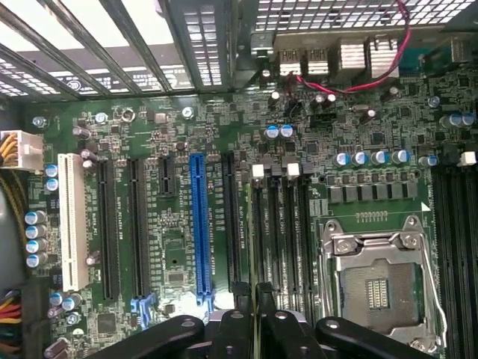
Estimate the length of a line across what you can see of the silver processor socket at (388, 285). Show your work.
Actual size ≈ 7.6 cm
Opposite edges: (322, 289), (433, 283)
Size in pixels = sqrt((433 - 322)^2 + (289 - 283)^2) = 111 px
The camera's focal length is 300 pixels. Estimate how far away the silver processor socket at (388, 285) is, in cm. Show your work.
Distance from the camera = focal length * actual size / size in pixels = 300 * 7.6 / 111 = 20.5 cm
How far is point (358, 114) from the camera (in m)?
0.202
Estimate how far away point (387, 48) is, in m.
0.174
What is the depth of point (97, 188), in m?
0.195
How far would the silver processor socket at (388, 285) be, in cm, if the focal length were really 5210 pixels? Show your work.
Distance from the camera = focal length * actual size / size in pixels = 5210 * 7.6 / 111 = 356.7 cm
